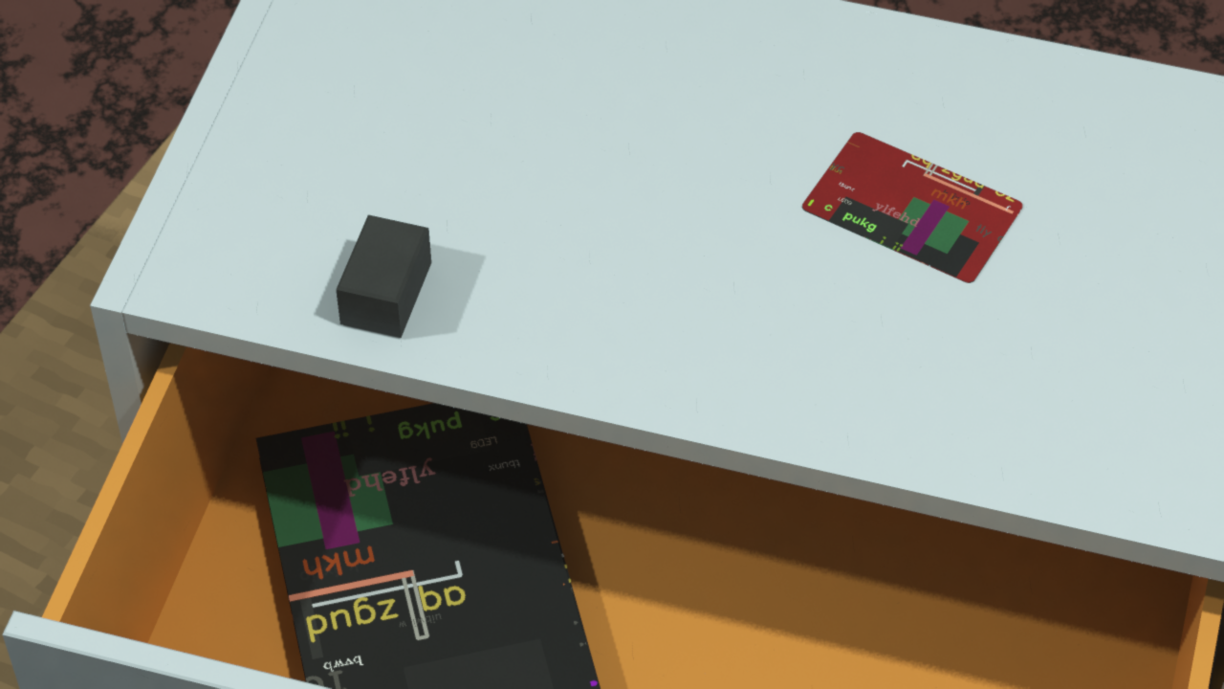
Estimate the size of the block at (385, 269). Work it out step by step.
Physical span ≈ 5.0 cm
Opposite edges: (362, 328), (405, 223)
Span in the image = sqrt((405 - 362)^2 + (328 - 223)^2) = 113 px
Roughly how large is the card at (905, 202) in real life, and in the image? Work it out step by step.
Physical span ≈ 8.5 cm
Opposite edges: (827, 168), (998, 244)
Span in the image = sqrt((998 - 827)^2 + (244 - 168)^2) = 187 px
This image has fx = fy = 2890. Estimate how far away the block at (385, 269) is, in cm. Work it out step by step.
Distance = focal length * physical span / span in the image = 2890 * 5.0 / 113 = 127.9 cm
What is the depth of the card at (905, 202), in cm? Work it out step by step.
Distance = focal length * physical span / span in the image = 2890 * 8.5 / 187 = 131.4 cm
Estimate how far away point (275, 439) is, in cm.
139.3
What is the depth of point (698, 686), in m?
1.330
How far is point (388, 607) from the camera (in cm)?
133.5
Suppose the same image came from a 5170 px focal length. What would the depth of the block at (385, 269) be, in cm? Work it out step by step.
Distance = focal length * physical span / span in the image = 5170 * 5.0 / 113 = 228.8 cm
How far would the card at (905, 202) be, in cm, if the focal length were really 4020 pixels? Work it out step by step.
Distance = focal length * physical span / span in the image = 4020 * 8.5 / 187 = 182.7 cm
